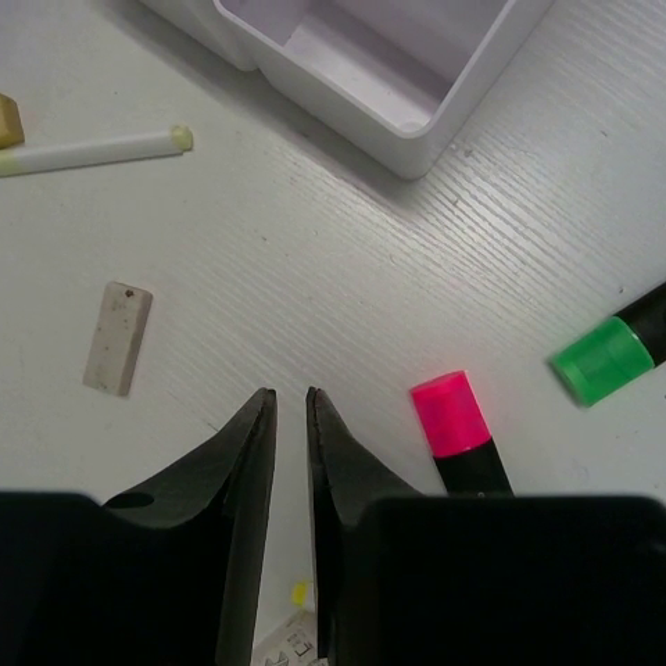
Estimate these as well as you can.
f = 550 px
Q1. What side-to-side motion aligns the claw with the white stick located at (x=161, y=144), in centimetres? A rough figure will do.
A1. 7 cm to the left

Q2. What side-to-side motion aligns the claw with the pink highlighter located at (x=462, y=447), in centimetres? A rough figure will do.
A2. 7 cm to the right

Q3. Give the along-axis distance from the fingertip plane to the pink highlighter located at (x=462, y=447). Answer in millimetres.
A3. 32 mm

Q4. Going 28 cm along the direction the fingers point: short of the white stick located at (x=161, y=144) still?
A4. no

